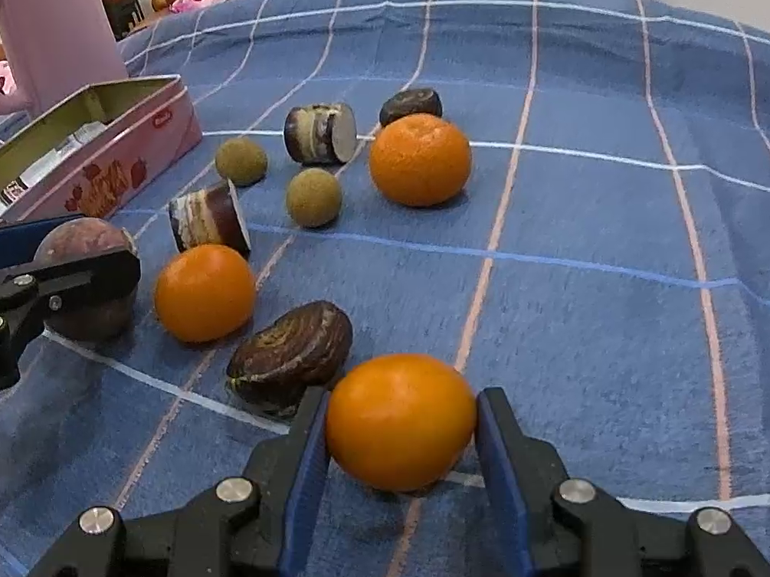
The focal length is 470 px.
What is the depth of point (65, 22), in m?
0.353
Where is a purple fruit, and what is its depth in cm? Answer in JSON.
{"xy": [86, 243], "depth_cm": 14.8}
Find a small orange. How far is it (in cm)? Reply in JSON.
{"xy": [400, 423], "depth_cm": 10.1}
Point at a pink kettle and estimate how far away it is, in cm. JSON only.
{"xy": [36, 28], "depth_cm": 33.2}
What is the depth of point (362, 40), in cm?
36.5
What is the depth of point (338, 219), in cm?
21.6
